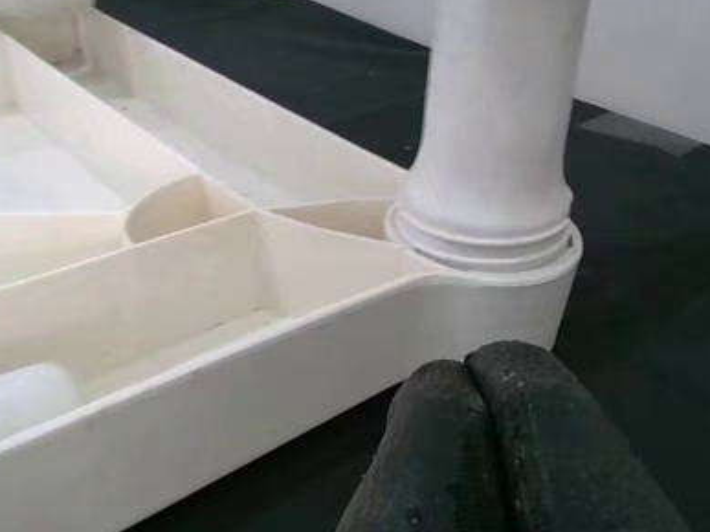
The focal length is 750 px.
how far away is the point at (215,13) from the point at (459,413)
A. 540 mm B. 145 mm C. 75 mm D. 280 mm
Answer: A.
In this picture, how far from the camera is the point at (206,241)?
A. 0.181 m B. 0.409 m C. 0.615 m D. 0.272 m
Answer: A.
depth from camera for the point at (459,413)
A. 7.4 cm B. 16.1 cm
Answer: A.
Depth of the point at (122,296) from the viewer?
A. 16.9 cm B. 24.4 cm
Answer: A.
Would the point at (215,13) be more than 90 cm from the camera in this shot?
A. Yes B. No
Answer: B.
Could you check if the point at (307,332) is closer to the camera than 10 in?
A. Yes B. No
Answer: A.
